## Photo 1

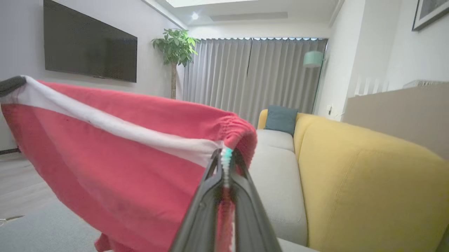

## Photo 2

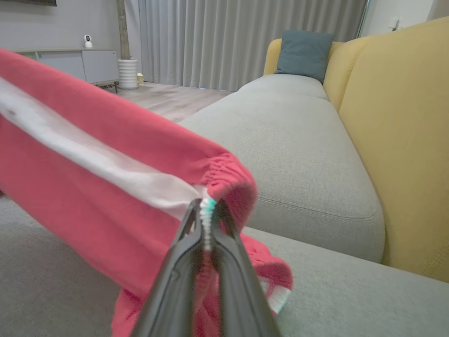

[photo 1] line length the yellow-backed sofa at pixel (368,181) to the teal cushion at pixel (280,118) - 7.8 feet
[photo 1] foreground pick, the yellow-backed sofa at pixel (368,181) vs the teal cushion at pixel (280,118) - the yellow-backed sofa
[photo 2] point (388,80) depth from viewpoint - 2.2 feet
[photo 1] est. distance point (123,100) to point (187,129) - 0.2 feet
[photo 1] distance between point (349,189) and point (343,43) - 7.4 feet
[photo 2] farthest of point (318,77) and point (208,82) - point (208,82)
